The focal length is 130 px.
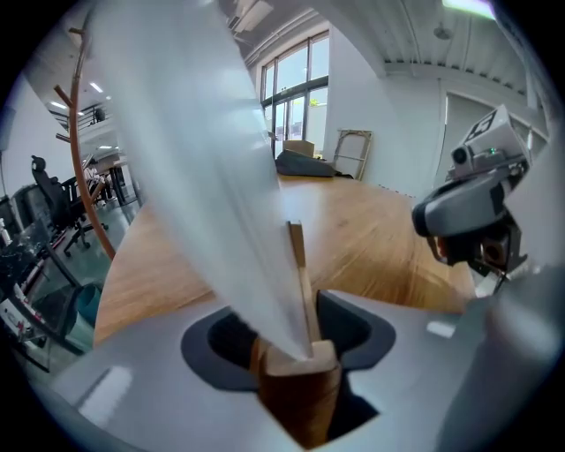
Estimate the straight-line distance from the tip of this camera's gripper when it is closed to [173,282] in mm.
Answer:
134

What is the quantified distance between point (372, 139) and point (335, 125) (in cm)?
93.1

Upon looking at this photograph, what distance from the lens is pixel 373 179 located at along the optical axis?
218.0cm

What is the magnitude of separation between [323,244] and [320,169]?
60.1 centimetres

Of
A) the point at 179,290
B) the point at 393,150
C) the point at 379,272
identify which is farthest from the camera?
the point at 393,150

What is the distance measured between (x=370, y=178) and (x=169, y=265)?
290.4cm

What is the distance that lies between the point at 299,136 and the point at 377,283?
4.485m

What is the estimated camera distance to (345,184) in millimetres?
572

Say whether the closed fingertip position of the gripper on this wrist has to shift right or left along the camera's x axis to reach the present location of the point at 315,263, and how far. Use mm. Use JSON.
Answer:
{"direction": "right", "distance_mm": 30}

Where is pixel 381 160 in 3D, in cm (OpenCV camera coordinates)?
(174.5, -118.8, 195.6)

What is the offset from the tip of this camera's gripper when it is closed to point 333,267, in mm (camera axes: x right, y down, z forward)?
(51, -2, 43)

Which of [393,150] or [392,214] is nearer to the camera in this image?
[392,214]

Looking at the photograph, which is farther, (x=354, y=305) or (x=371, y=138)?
(x=371, y=138)

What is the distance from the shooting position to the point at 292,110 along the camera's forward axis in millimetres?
3457

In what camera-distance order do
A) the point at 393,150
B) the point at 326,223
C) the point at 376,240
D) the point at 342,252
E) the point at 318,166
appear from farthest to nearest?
1. the point at 393,150
2. the point at 318,166
3. the point at 326,223
4. the point at 376,240
5. the point at 342,252

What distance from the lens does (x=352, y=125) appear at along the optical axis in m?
2.136

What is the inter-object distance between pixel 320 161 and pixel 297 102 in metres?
4.274

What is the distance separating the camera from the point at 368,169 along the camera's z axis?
7.212ft

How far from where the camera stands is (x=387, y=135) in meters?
1.730

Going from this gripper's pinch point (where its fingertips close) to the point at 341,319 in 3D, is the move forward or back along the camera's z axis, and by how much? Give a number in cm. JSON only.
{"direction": "back", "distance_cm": 3.7}

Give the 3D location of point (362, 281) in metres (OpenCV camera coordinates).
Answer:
(0.088, 0.064, 0.134)

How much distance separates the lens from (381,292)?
11.9 cm

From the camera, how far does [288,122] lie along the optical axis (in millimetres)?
3704

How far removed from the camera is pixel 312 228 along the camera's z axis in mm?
229

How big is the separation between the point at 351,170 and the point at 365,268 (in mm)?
2832

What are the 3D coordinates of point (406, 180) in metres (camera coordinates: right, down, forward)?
(2.058, -0.771, 1.734)

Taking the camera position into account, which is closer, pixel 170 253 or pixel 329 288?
pixel 329 288
